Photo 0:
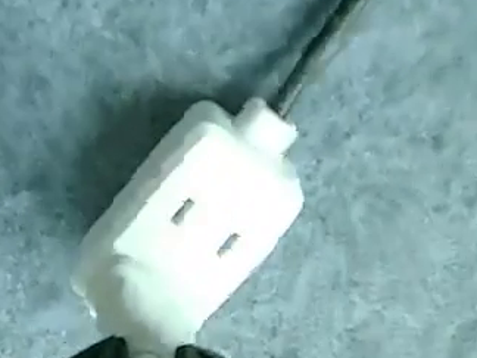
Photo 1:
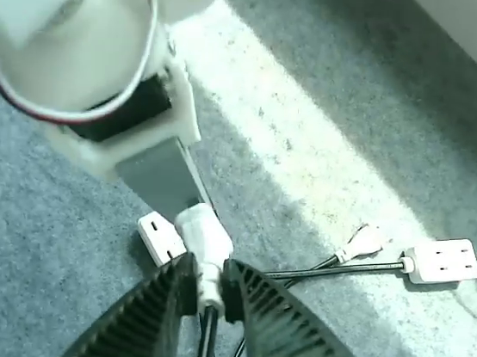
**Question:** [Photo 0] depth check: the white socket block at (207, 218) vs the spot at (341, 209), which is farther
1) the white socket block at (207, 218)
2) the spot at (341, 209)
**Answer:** 2) the spot at (341, 209)

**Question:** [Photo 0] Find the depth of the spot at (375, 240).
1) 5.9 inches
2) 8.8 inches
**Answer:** 1) 5.9 inches

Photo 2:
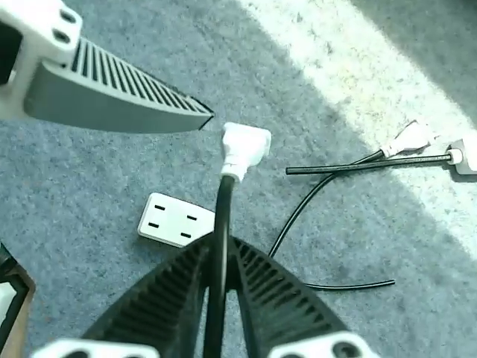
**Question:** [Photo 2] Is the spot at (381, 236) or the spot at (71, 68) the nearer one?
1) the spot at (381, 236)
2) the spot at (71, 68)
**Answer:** 2) the spot at (71, 68)

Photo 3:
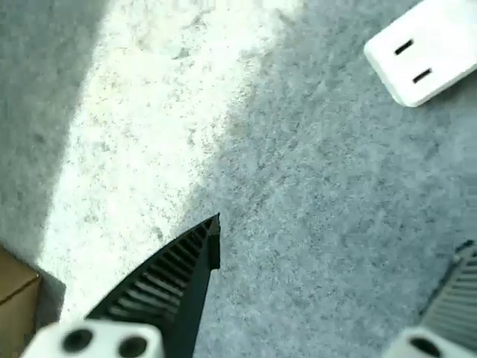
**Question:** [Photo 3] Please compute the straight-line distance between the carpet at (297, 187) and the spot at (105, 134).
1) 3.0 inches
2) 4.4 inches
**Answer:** 2) 4.4 inches

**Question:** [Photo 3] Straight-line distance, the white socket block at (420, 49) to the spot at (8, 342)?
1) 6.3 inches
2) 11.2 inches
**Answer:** 2) 11.2 inches

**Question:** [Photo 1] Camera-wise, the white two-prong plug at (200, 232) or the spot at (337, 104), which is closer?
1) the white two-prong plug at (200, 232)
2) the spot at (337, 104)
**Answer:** 1) the white two-prong plug at (200, 232)

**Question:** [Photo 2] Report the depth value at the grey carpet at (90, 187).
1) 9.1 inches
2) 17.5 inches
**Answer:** 1) 9.1 inches

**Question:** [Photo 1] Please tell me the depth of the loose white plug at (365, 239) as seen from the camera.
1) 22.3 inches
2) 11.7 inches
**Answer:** 2) 11.7 inches

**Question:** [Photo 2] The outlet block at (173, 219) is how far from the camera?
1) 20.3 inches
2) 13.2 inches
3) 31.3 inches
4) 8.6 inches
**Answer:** 4) 8.6 inches

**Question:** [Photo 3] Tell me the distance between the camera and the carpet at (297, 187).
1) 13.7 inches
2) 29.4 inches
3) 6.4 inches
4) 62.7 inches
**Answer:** 3) 6.4 inches

